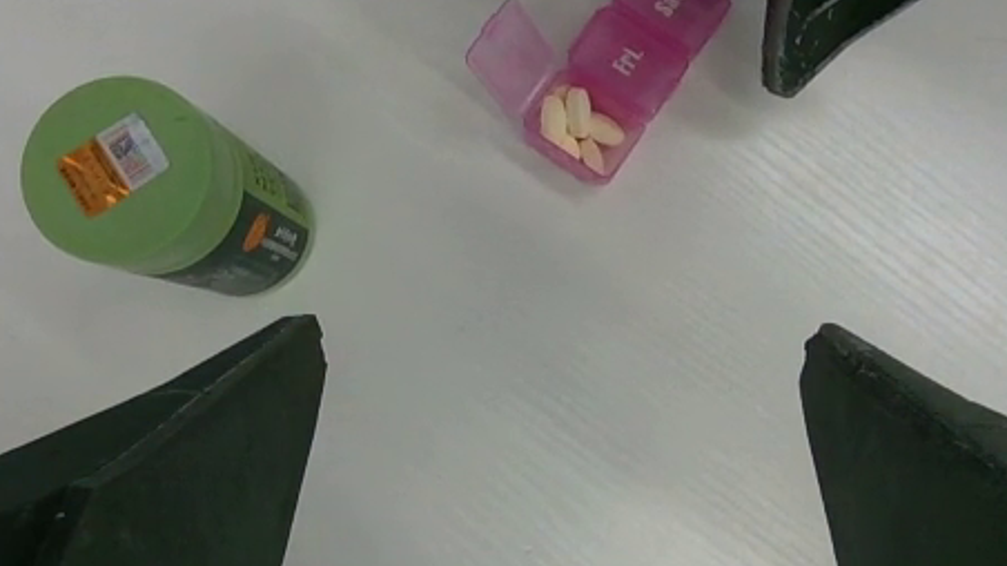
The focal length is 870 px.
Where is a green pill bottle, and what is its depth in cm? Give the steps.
Pixel: (141, 183)
Endpoints: (147, 274), (192, 106)
Apparent span = sqrt((192 - 147)^2 + (274 - 106)^2) = 174 px
Real span ≈ 4.5 cm
Distance from the camera = focal length * real span / apparent span = 870 * 4.5 / 174 = 22.5 cm
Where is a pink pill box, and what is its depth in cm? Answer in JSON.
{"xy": [580, 110], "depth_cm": 31.3}
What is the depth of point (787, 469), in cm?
31.4
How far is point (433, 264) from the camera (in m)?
0.323
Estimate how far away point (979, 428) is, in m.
0.096
